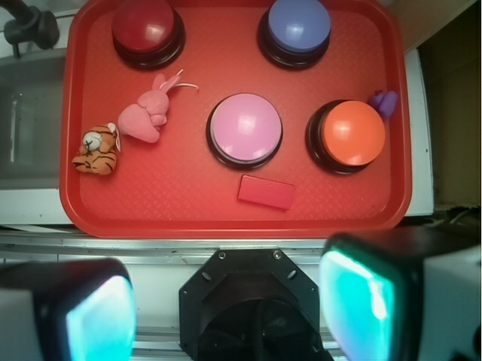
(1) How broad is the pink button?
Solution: approximately 3.0 inches
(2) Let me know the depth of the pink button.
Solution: approximately 10.3 inches
